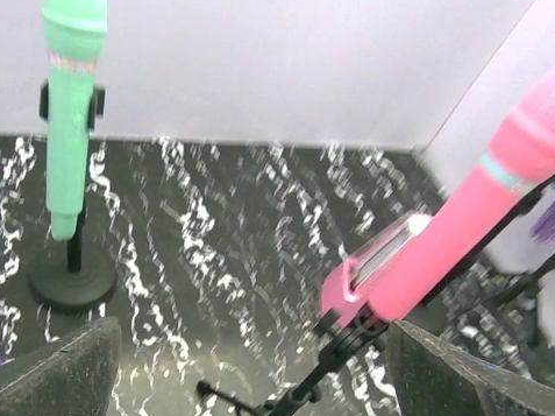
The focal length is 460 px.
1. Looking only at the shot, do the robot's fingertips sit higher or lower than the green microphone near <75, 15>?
Lower
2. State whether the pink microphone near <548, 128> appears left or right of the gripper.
right
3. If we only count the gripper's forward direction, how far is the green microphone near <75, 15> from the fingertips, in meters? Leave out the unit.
0.265
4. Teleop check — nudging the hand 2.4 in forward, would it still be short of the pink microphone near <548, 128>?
Yes
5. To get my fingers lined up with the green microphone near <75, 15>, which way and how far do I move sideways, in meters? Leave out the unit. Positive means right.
-0.130
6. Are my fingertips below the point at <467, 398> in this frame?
No
